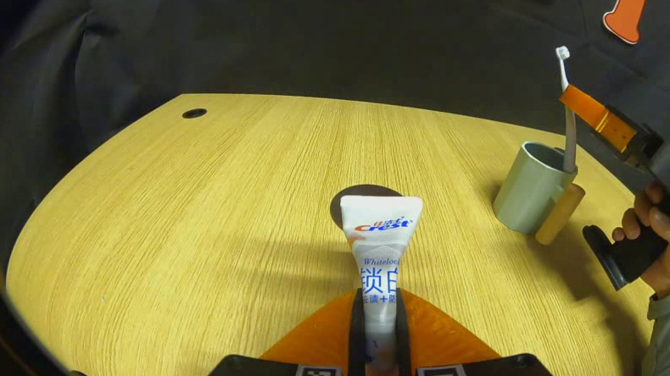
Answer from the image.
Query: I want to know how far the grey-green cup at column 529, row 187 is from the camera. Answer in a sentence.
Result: Measured from the camera, the grey-green cup at column 529, row 187 is 26.1 centimeters away.
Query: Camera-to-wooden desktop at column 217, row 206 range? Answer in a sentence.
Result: The wooden desktop at column 217, row 206 has a depth from the camera of 30.4 centimeters.
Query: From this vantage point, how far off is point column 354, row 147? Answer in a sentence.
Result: Point column 354, row 147 lies at roughly 44.2 centimeters from the camera.
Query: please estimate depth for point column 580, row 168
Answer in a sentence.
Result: Seen from the camera, point column 580, row 168 lies at a depth of 46.2 centimeters.
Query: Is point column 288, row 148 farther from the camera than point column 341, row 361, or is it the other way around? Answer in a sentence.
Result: Between point column 288, row 148 and point column 341, row 361, the greater distance from the camera belongs to point column 288, row 148.
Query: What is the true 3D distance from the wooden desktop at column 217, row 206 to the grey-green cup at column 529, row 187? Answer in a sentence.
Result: The direct distance between the wooden desktop at column 217, row 206 and the grey-green cup at column 529, row 187 works out to 37.2 centimeters.
